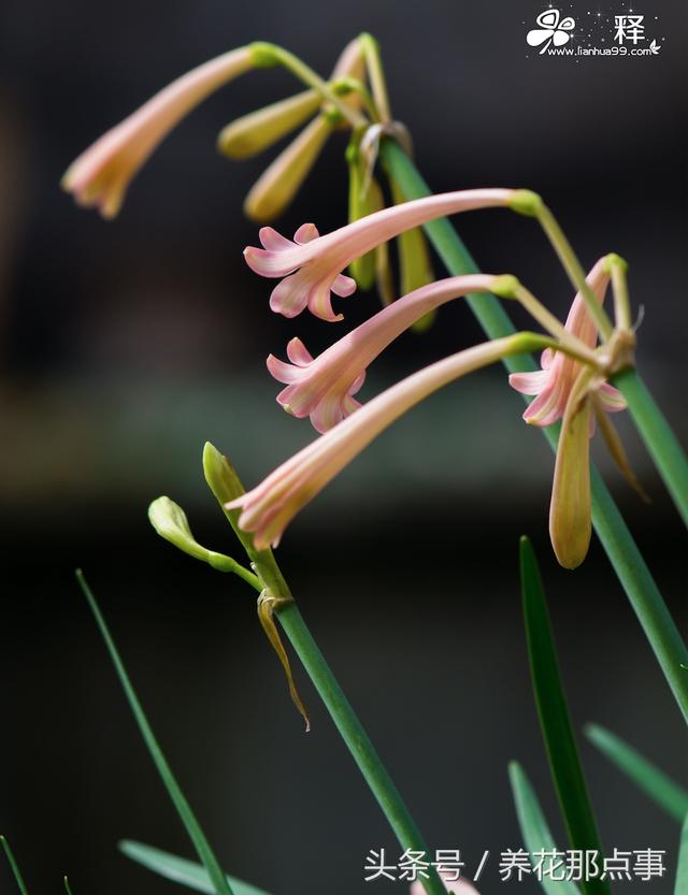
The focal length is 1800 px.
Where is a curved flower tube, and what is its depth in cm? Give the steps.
Pixel: (357, 436)
Edges: (241, 523), (531, 333)
Size in the image = sqrt((531 - 241)^2 + (523 - 333)^2) = 347 px
True size ≈ 5.6 cm
Distance from the camera = focal length * true size / size in the image = 1800 * 5.6 / 347 = 29.0 cm
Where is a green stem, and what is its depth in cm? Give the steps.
Pixel: (574, 270)
Edges: (540, 205), (608, 337)
Size in the image = sqrt((608 - 540)^2 + (337 - 205)^2) = 148 px
True size ≈ 2.3 cm
Distance from the camera = focal length * true size / size in the image = 1800 * 2.3 / 148 = 28.0 cm
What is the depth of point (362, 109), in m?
0.396
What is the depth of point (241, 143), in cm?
42.7
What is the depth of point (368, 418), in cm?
29.1
